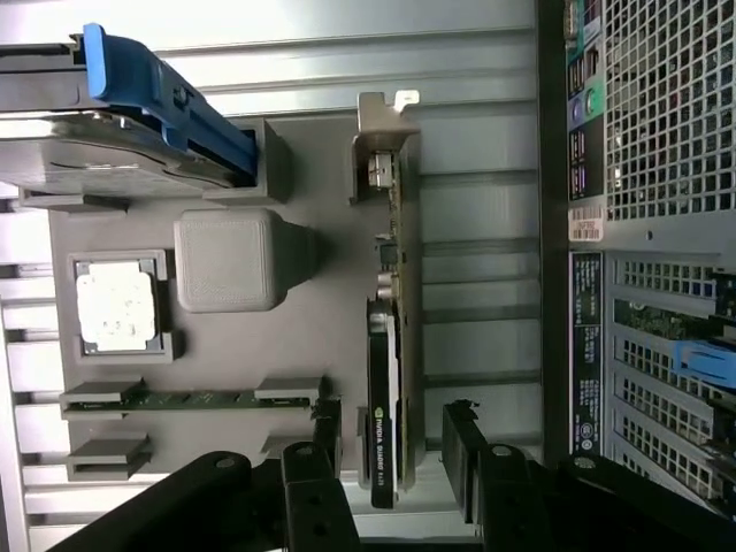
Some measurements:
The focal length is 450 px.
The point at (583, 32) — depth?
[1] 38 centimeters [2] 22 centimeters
2
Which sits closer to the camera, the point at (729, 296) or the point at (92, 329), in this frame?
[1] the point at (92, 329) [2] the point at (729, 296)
2
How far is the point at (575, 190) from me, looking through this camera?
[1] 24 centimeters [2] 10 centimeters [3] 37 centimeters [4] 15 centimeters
1
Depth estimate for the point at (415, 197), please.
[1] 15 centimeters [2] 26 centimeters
2
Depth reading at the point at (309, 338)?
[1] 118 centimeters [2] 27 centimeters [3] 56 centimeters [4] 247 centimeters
2
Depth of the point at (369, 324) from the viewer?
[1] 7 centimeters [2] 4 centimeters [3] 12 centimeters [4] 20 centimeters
4
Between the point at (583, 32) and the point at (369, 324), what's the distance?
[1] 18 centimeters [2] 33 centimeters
1
